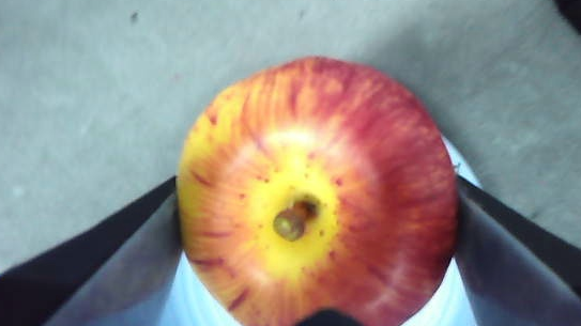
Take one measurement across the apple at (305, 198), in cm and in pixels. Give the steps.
Real size ≈ 6.4 cm
Endpoints: (179, 206), (456, 190)
Size in pixels = √((456 - 179)² + (206 - 190)²) = 277 px
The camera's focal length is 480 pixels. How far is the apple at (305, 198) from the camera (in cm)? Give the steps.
Depth = focal length × real size / size in pixels = 480 × 6.4 / 277 = 11.1 cm
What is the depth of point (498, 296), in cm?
10.2
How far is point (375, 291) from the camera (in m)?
0.104
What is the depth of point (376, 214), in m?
0.103
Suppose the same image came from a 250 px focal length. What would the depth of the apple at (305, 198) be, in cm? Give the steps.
Depth = focal length × real size / size in pixels = 250 × 6.4 / 277 = 5.8 cm
